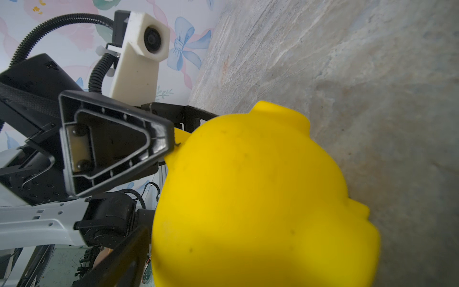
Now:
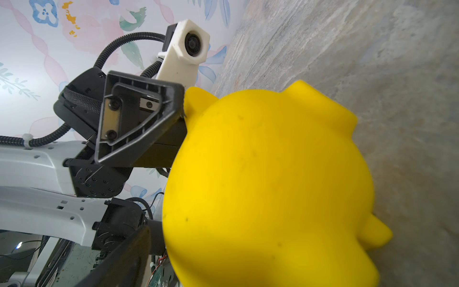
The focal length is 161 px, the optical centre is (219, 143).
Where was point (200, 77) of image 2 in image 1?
[185, 63]
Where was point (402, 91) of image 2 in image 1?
[392, 51]
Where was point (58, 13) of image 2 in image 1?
out of view
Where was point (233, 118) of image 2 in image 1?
moved
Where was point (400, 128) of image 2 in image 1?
[391, 84]
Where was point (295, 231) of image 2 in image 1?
moved
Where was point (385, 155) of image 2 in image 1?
[378, 110]
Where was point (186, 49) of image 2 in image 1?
moved
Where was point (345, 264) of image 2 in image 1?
moved
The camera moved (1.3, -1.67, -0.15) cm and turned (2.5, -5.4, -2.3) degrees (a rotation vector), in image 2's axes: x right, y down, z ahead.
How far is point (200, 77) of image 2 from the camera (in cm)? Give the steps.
In image 1: (185, 63)
Lens distortion: small, but non-square pixels can throw off triangulation
Depth ≈ 55.4 cm
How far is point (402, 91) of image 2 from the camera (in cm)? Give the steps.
In image 1: (392, 51)
Lens distortion: small, but non-square pixels can throw off triangulation
Depth ≈ 9.3 cm
